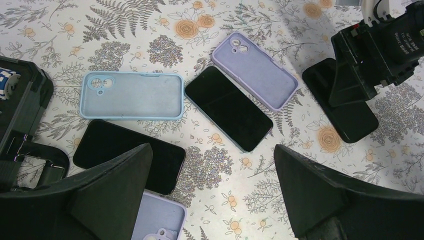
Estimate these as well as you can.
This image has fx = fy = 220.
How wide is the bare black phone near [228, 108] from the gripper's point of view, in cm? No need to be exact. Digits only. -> 7
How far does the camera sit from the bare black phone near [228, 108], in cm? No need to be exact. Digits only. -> 35
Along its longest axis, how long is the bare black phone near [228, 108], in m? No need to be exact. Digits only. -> 0.14
